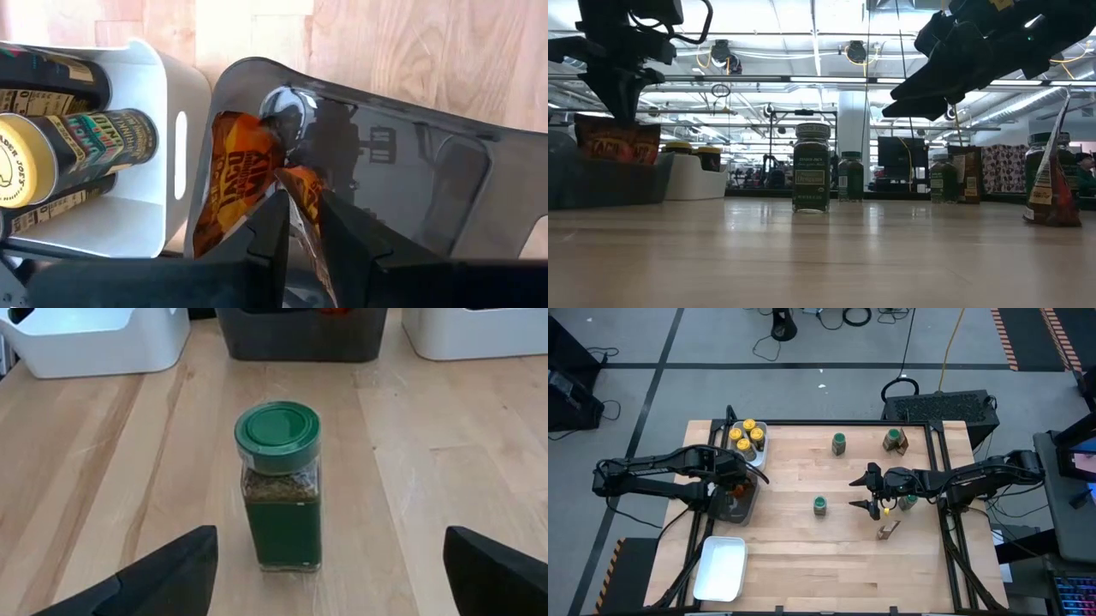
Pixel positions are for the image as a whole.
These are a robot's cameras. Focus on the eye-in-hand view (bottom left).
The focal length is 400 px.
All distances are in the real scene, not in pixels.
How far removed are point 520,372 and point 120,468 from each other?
40.8cm

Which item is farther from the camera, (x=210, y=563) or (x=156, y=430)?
(x=156, y=430)

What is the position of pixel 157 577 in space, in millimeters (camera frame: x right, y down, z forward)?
(-22, 21, 74)

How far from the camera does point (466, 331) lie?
0.406 metres

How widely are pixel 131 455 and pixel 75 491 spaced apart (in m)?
0.055

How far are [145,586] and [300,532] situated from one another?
0.166m

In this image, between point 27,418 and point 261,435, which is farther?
point 27,418

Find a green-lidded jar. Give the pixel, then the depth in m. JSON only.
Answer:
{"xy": [281, 484], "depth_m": 0.206}

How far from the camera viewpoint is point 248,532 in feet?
0.950

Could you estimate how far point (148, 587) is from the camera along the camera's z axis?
70 millimetres

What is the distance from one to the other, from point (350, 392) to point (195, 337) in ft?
0.794

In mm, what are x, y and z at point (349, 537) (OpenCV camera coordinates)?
(53, 53, 276)

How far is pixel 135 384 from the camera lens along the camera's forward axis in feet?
1.512

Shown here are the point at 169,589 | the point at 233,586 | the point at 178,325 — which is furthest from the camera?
the point at 178,325

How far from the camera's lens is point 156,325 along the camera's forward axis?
0.440m

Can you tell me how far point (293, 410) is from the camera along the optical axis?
0.213 metres

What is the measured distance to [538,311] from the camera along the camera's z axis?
0.387 metres

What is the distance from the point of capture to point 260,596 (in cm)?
25.1
